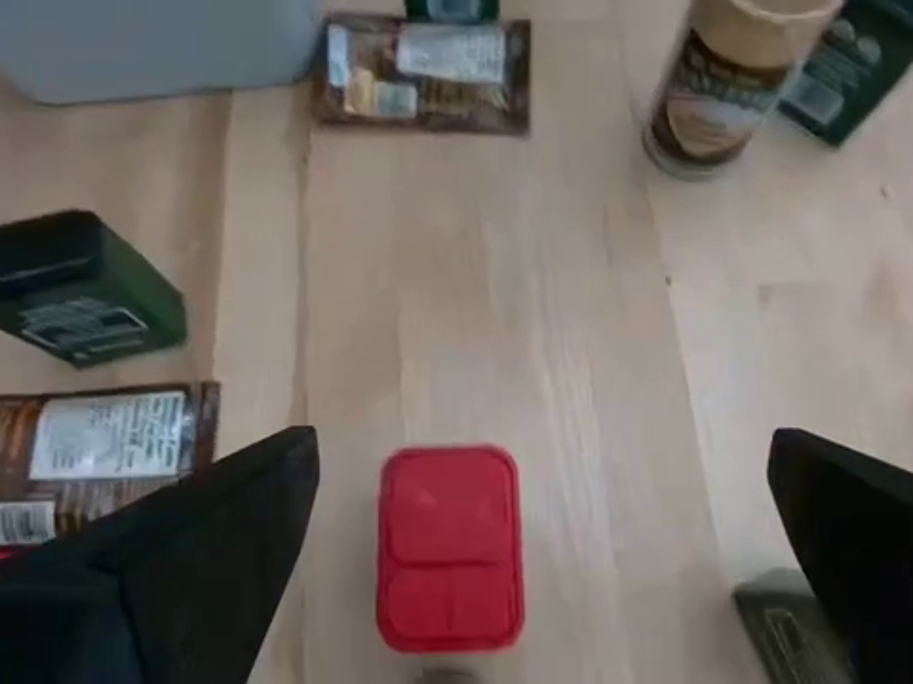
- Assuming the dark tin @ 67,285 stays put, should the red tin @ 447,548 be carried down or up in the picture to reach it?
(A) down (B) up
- B
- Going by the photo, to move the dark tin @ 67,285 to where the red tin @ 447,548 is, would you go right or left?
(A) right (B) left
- A
